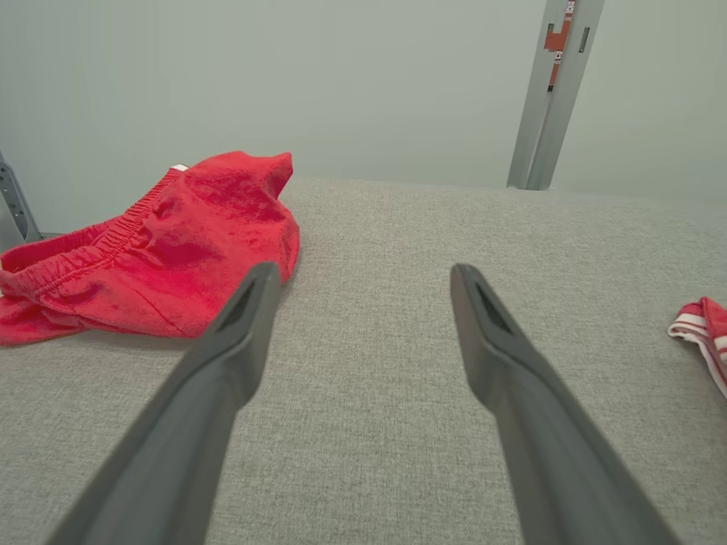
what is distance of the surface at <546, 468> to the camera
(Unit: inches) 2.4 in
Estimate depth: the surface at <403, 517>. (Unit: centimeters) 18.3 cm
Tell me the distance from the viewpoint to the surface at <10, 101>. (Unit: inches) 28.3 in
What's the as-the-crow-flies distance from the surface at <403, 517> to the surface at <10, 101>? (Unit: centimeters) 94.1 cm
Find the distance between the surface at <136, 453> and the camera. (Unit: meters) 0.061 m
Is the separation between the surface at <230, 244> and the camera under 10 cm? no
